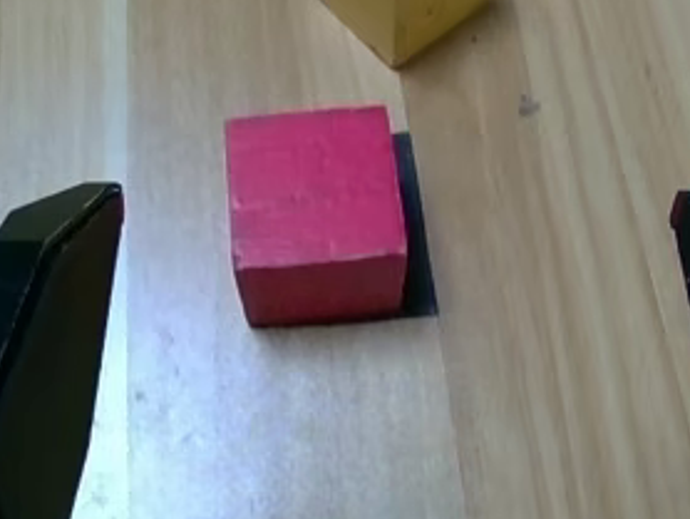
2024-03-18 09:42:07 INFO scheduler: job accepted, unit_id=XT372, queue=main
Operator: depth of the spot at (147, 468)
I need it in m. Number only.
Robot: 0.242
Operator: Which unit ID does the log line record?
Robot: XT372
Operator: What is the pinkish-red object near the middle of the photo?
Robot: It is a cube-shaped block.
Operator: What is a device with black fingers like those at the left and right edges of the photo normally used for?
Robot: Gripping and picking up objects
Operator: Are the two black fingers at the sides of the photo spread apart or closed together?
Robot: They are spread apart, with a wide gap between them.
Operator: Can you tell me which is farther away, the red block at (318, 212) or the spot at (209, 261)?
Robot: spot at (209, 261)
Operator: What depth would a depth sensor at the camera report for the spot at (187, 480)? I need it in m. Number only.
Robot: 0.240
